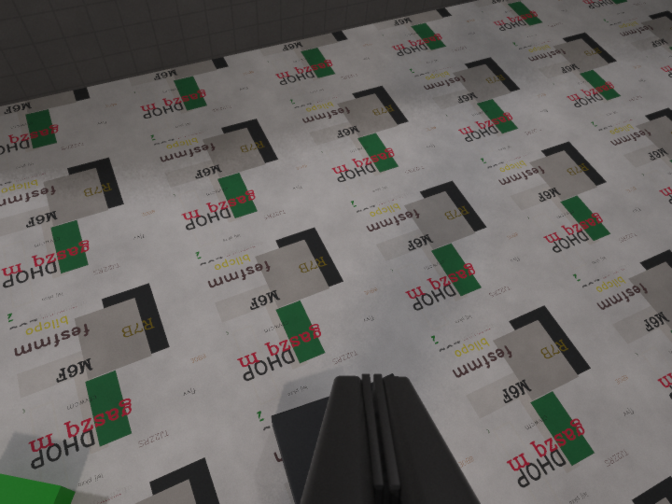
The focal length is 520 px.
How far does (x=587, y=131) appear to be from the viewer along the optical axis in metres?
0.644

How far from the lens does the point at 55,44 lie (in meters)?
0.563

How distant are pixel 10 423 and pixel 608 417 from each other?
1.629ft

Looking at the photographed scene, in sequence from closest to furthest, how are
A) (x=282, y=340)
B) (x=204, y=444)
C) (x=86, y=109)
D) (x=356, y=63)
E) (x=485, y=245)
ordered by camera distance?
(x=204, y=444) < (x=282, y=340) < (x=485, y=245) < (x=86, y=109) < (x=356, y=63)

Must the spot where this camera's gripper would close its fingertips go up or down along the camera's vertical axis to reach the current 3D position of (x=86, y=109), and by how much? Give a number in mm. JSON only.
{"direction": "up", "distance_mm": 202}

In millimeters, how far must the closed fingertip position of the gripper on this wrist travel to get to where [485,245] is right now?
436

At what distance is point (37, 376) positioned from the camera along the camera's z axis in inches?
16.95

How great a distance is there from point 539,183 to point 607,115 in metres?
0.167

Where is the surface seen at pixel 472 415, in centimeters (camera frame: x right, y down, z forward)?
(11.7, 14.0, 44.0)

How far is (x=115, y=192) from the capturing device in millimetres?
538

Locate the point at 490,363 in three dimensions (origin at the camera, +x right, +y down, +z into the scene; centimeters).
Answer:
(14.0, 10.1, 46.7)

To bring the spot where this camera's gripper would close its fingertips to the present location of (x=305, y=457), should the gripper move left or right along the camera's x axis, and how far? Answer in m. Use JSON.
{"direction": "left", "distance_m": 0.031}

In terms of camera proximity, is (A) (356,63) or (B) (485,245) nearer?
(B) (485,245)

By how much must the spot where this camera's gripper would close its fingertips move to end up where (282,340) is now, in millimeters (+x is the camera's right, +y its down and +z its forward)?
(-57, 43, 335)

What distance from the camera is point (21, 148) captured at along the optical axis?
0.561m

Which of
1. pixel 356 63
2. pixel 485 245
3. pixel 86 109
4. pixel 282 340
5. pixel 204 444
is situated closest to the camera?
pixel 204 444

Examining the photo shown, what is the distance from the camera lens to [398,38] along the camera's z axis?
28.20 inches

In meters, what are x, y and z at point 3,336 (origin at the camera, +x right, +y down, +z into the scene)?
(-0.288, 0.073, 0.447)

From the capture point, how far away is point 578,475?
1.379ft

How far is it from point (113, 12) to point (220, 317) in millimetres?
362

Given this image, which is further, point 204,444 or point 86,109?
point 86,109

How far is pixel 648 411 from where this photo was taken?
45.4cm

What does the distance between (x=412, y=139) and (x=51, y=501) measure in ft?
1.614

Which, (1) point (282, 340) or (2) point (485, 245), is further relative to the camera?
(2) point (485, 245)

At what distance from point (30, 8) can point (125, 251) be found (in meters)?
0.270

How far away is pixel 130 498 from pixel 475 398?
0.947 feet

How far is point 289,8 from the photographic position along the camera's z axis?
0.654 metres
